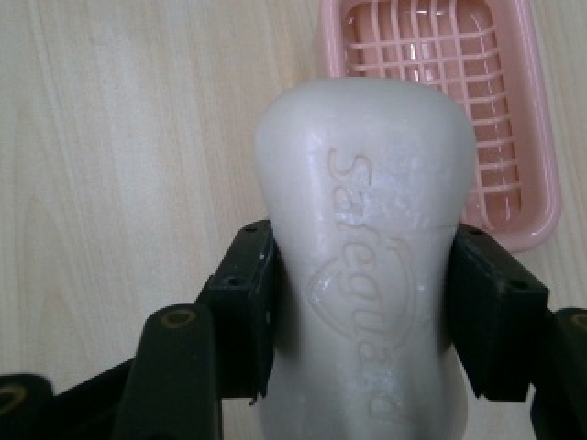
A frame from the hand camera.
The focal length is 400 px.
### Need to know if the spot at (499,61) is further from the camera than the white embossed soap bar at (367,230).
Yes

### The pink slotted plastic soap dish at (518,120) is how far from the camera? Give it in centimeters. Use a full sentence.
The distance between the lens and the pink slotted plastic soap dish at (518,120) is 15.8 centimeters.

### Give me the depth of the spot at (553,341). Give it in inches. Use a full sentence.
The spot at (553,341) has a depth from the camera of 2.4 inches.

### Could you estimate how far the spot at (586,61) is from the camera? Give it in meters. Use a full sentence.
The spot at (586,61) has a depth from the camera of 0.183 meters.

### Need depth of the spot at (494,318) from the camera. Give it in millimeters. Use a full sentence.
From the viewpoint of this photo, the spot at (494,318) is 64 millimeters away.

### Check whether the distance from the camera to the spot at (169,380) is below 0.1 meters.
Yes

